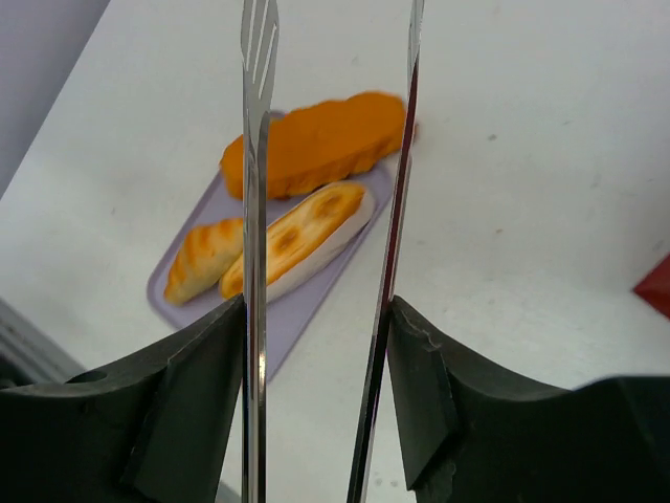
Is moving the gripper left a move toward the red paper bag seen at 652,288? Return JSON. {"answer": false}
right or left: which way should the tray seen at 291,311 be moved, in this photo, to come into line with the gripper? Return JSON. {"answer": "right"}
